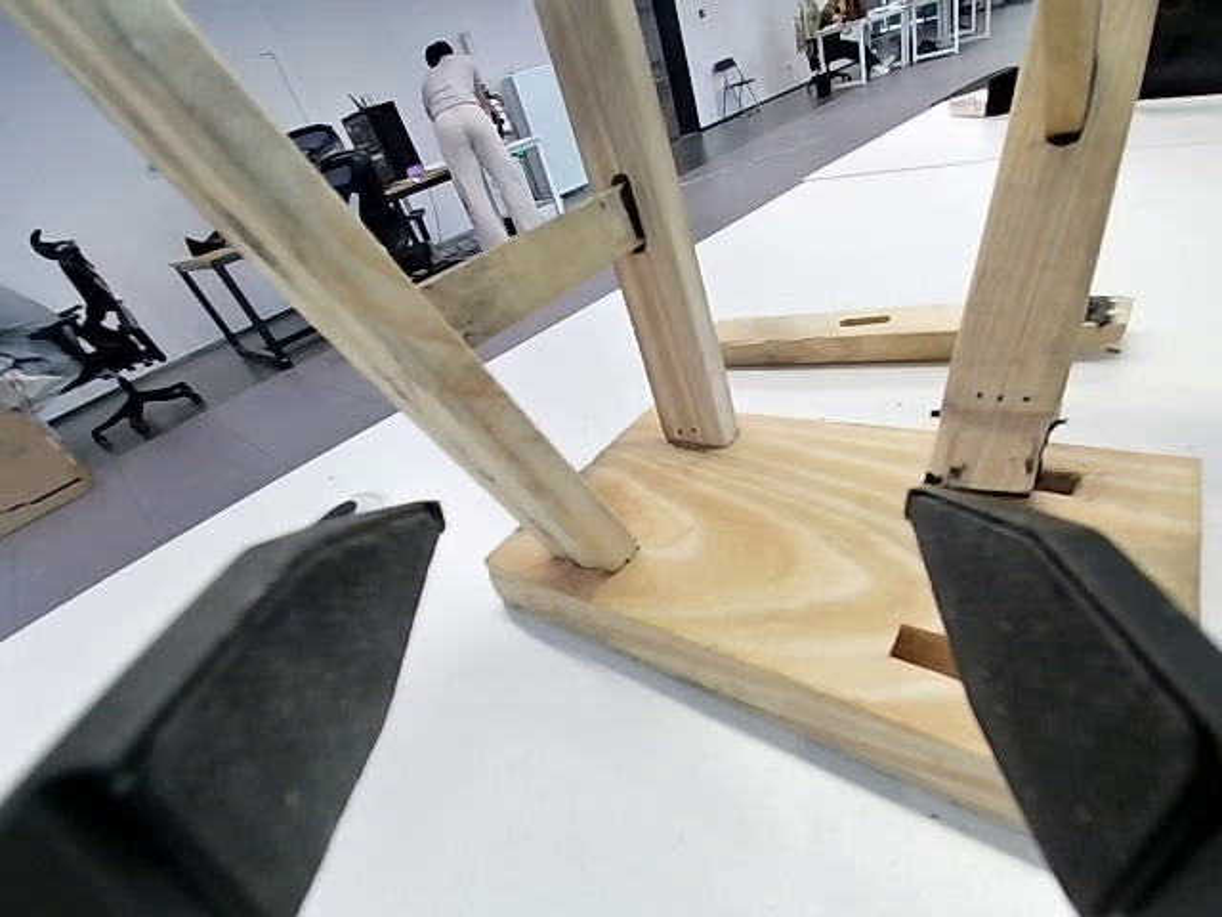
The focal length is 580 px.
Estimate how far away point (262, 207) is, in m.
0.134
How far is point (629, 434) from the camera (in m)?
0.304
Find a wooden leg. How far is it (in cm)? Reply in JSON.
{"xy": [138, 56], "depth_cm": 11.4}
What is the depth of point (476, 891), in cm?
17.0
